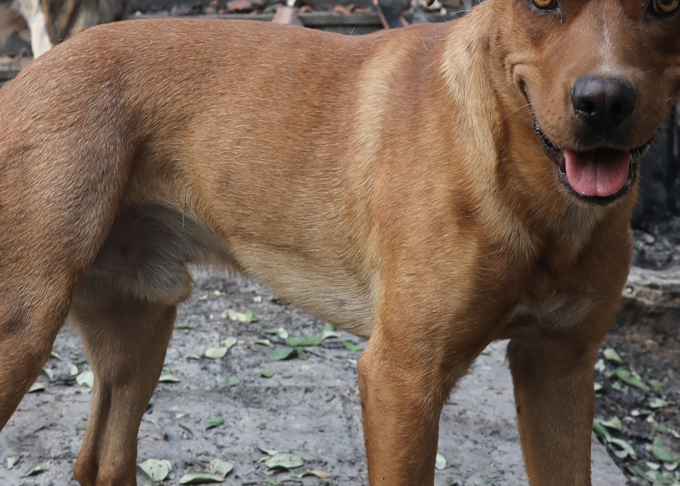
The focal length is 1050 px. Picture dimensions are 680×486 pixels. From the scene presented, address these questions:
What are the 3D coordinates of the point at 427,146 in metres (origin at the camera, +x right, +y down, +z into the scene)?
(0.20, -0.22, 2.46)

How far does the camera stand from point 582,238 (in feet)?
7.76

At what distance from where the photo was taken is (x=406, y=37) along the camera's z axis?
2783 mm

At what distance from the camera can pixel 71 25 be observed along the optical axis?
7.49 meters

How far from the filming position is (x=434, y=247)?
2.33 meters

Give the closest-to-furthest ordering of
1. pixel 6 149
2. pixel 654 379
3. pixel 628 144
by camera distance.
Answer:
pixel 628 144, pixel 6 149, pixel 654 379

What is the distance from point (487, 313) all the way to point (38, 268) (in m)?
1.09

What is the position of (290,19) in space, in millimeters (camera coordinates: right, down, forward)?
(-343, -1541, 7369)

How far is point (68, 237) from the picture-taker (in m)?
2.58

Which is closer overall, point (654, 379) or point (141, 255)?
point (141, 255)

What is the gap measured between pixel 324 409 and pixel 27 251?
183 cm

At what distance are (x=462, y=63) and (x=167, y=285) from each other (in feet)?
3.35

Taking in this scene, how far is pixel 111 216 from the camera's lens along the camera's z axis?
8.70ft

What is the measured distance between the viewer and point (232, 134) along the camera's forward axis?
9.01ft

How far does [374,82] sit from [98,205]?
2.49ft

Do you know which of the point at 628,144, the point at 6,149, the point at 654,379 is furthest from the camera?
the point at 654,379

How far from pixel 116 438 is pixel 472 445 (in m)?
1.42

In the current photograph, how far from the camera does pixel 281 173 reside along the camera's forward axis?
2720mm

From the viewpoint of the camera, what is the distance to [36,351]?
2574mm

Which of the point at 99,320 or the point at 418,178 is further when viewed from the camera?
the point at 99,320

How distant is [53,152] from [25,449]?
1558 mm

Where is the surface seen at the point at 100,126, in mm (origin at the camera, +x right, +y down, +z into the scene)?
(-600, -289, 2660)
